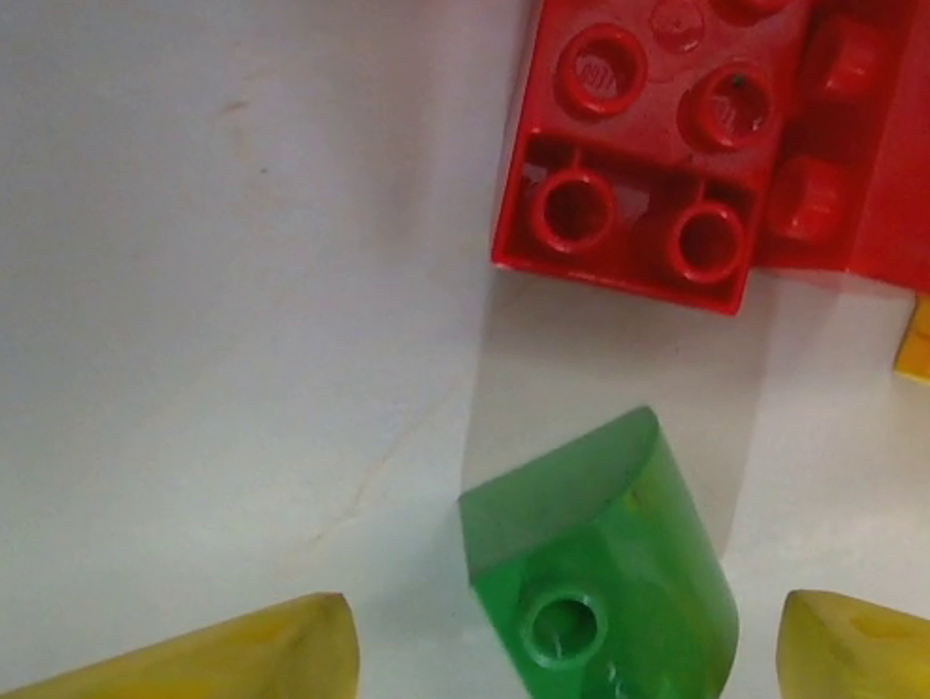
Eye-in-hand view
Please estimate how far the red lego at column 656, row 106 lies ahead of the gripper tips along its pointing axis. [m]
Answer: 0.020 m
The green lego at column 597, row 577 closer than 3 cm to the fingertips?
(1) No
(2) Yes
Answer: 2
